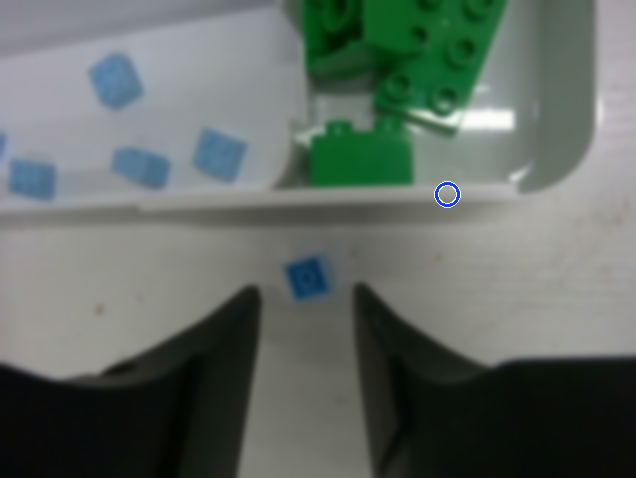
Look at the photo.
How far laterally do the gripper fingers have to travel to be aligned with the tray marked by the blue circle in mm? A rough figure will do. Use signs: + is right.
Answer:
40
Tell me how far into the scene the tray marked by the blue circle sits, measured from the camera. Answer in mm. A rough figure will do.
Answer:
105
